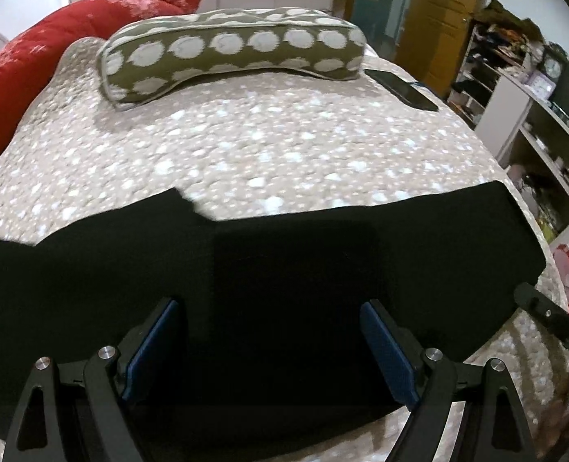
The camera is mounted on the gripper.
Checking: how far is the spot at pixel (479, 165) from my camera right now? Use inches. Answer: 9.7 inches
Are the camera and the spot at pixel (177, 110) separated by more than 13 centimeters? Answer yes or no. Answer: yes
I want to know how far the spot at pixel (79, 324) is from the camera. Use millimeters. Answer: 99 millimeters
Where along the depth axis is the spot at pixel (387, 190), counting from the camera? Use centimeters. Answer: 19.9 centimeters
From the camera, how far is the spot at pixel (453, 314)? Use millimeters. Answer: 123 millimeters
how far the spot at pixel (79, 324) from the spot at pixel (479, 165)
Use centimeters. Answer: 41.7 centimeters
